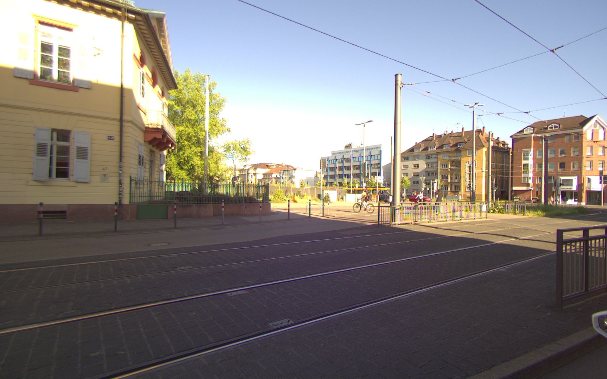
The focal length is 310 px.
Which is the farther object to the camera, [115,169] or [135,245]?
[115,169]

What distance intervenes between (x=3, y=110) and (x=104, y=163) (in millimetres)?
3673

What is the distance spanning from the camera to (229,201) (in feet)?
55.9

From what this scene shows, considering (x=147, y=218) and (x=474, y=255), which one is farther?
(x=147, y=218)

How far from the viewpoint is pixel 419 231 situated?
10964 mm

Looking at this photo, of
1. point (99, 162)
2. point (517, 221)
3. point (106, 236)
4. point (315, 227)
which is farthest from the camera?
point (517, 221)

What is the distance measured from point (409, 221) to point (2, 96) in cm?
1681

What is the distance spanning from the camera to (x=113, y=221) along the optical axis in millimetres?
12776

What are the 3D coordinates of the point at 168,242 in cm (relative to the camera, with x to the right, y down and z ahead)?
(-373, 131, 847)

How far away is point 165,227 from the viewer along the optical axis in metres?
11.7

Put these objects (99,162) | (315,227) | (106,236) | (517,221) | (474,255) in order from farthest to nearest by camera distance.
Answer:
(517,221), (99,162), (315,227), (106,236), (474,255)

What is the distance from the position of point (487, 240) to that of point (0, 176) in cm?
1717

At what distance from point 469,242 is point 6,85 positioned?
55.6ft

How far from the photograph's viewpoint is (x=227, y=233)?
10.3 metres

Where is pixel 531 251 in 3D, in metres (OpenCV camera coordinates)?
(5.49, 1.39, 7.55)

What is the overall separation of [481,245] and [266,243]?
571 centimetres

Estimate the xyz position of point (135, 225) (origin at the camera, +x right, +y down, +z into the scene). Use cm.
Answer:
(-641, 123, 1172)

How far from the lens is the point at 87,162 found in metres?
13.1

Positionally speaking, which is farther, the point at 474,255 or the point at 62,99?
the point at 62,99

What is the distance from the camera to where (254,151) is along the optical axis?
2414 inches

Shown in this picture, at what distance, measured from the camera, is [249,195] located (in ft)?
59.8

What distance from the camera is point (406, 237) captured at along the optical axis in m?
9.59

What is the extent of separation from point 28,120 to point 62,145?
4.12 metres
